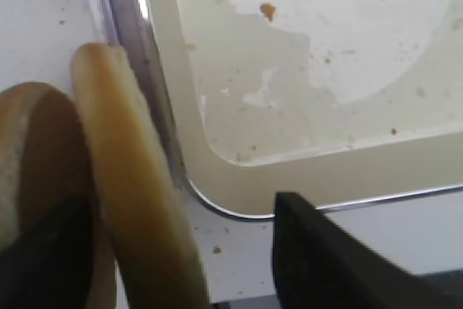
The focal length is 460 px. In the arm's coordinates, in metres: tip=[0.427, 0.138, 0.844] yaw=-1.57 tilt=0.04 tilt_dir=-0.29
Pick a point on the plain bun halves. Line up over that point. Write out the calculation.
Plain bun halves: pixel (133, 209)
Where the gripper would land: (183, 227)
Gap right in the image ≈ -0.011 m
Gap up in the image ≈ 0.019 m
Image right, in the arm's axes = (cos(yaw), sin(yaw)) = (cos(-1.57), sin(-1.57)) = (0.001, -1.000)
Image up, in the arm's axes = (-sin(yaw), cos(yaw)) = (1.000, 0.001)
Move = gap right × image right + gap up × image up = -0.011 × (0.001, -1.000) + 0.019 × (1.000, 0.001) = (0.019, 0.011) m
Goal = tip + move = (0.427, 0.138) + (0.019, 0.011) = (0.446, 0.149) m
Distance to move = √(0.019² + 0.011²) = 0.022 m
Lined up already (within 0.02 m)? 0.022 ≥ 0.02, so no
